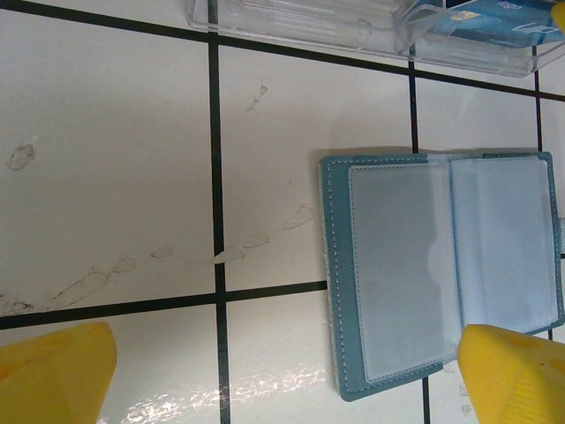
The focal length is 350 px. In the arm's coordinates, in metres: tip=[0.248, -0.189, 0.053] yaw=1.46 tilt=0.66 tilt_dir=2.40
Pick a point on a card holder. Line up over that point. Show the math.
Card holder: pixel (415, 265)
Going straight down, the gripper lands at: (236, 308)
Error right in the image: about 0.081 m
Error up in the image: about 0.015 m
Image right, in the arm's axes = (cos(yaw), sin(yaw)) = (cos(1.46), sin(1.46)) = (0.111, 0.994)
Image up, in the arm's axes = (-sin(yaw), cos(yaw)) = (-0.994, 0.111)
Move = error right * image right + error up * image up = 0.081 * (0.111, 0.994) + 0.015 * (-0.994, 0.111) = (-0.006, 0.082) m
Target = tip + move = (0.248, -0.189) + (-0.006, 0.082) = (0.242, -0.107) m
Distance to move = sqrt((-0.006)^2 + 0.082^2) = 0.082 m
Lined up already (within 0.02 m)? 0.082 >= 0.02, so no
